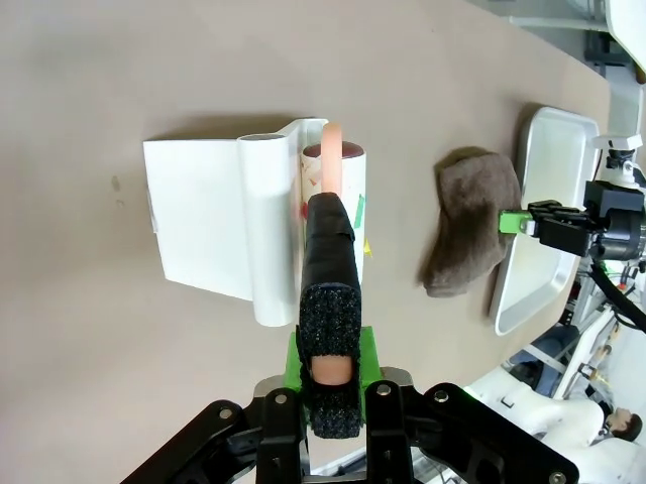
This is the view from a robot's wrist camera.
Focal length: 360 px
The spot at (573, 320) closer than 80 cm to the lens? Nope.
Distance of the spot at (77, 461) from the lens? About 26.0 cm.
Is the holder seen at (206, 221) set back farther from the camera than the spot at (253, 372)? Nope.
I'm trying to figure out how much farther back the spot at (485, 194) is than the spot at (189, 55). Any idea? About 15.3 cm.
